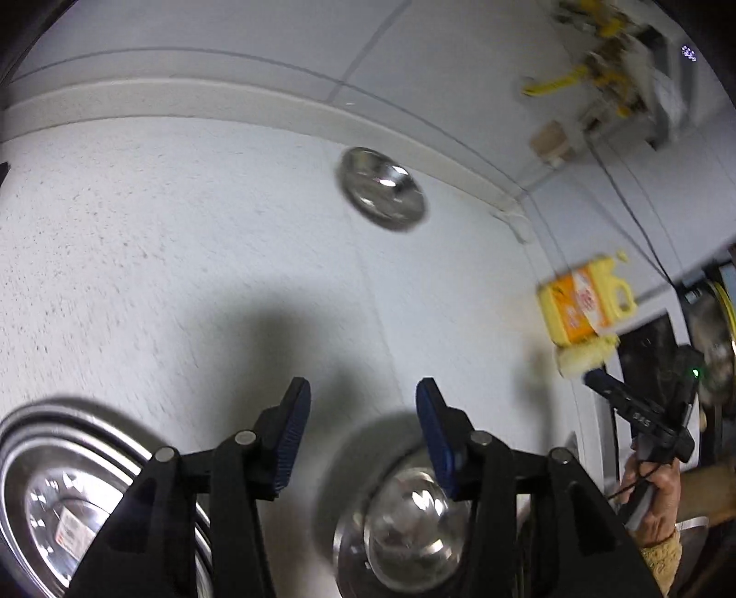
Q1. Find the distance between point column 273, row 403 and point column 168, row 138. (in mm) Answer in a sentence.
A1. The vector from point column 273, row 403 to point column 168, row 138 has a length of 316 millimetres.

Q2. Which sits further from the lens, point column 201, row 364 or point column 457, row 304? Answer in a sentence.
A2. When point column 457, row 304 and point column 201, row 364 are compared by camera distance, the farther is point column 457, row 304.

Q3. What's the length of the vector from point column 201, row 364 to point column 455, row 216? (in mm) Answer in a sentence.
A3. Going straight from point column 201, row 364 to point column 455, row 216 covers 475 millimetres.

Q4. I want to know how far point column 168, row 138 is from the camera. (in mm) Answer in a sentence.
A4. The distance from the camera to point column 168, row 138 is 226 millimetres.

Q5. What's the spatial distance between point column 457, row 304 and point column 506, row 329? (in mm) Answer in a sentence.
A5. distance from point column 457, row 304 to point column 506, row 329 is roughly 129 millimetres

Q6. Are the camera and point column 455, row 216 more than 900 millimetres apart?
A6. No.

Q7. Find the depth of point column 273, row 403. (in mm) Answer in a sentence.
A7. In this image, the depth of point column 273, row 403 is roughly 202 millimetres.

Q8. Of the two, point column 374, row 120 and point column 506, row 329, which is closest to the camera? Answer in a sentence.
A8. The nearer to the camera, of point column 374, row 120 and point column 506, row 329, is point column 374, row 120.

